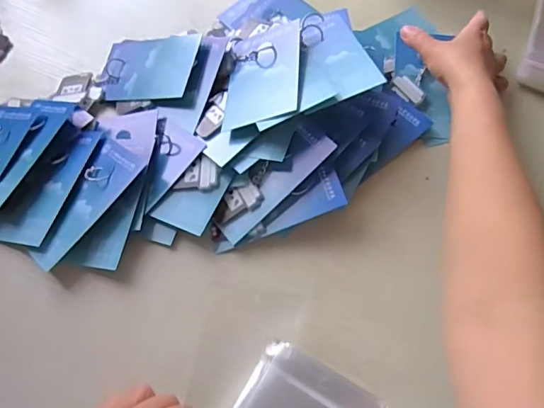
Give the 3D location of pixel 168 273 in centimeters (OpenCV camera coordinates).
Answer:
(-9.7, 6.6, 44.5)

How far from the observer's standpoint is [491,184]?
0.345 m

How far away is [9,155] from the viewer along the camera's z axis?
0.485 meters

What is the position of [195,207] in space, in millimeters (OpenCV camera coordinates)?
(-73, 3, 451)

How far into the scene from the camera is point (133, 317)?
0.432 m

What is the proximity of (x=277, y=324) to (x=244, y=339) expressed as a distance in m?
0.032

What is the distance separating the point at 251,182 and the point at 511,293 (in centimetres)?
24.6

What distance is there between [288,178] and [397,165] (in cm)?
12.2

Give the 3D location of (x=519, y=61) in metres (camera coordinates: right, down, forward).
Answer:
(0.287, -0.164, 0.547)

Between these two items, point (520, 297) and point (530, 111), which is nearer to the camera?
point (520, 297)

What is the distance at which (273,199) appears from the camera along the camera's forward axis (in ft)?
1.476

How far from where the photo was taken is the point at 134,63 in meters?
0.540

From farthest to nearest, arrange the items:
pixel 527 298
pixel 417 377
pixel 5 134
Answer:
pixel 5 134
pixel 417 377
pixel 527 298

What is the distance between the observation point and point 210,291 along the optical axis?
437 millimetres

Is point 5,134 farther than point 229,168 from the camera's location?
Yes

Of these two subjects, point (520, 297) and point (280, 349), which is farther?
point (280, 349)

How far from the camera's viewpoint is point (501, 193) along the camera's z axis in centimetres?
33.5

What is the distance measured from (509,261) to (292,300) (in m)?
0.190

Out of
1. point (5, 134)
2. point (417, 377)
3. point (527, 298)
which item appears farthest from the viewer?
point (5, 134)

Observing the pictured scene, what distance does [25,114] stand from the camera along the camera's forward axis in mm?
517

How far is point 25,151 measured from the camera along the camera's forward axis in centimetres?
48.5

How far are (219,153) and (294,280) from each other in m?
0.144

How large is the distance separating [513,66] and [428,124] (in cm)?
14.2
